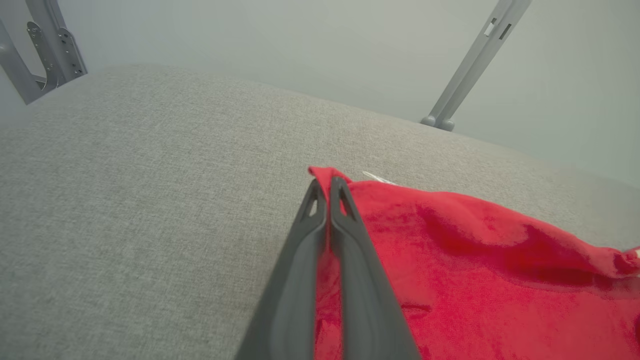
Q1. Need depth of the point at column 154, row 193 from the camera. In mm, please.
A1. About 175 millimetres.

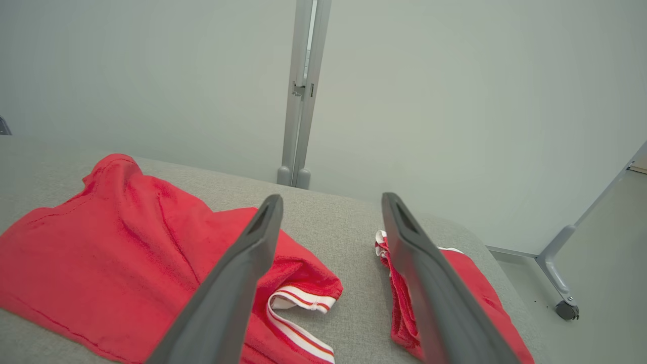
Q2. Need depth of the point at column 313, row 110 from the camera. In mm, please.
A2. About 569 millimetres.

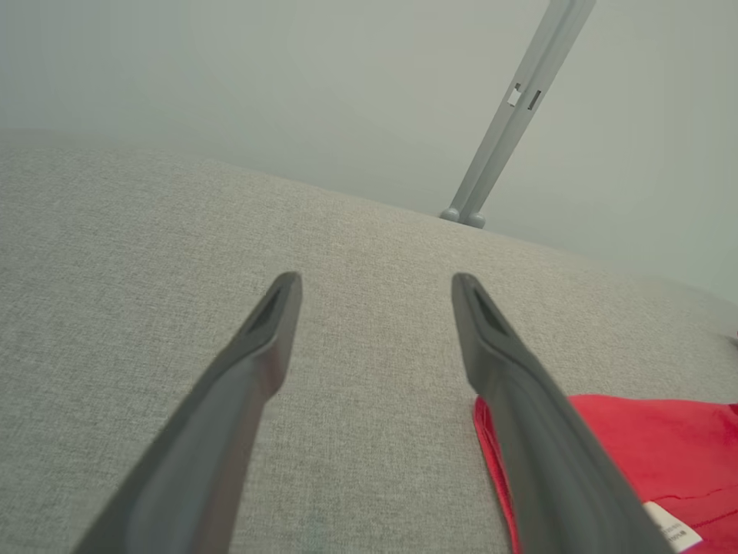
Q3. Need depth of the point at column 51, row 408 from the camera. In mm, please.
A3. About 169 millimetres.

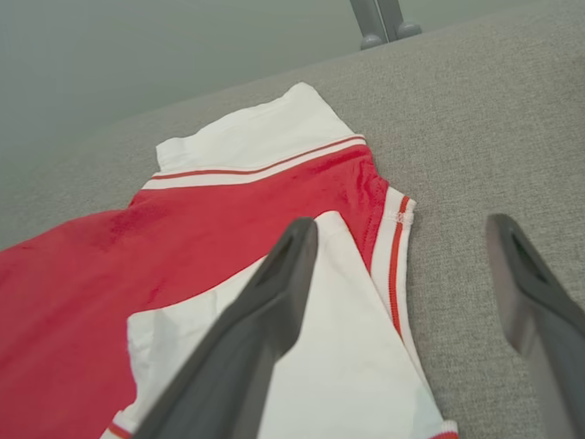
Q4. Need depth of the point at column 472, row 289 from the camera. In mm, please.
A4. About 179 millimetres.

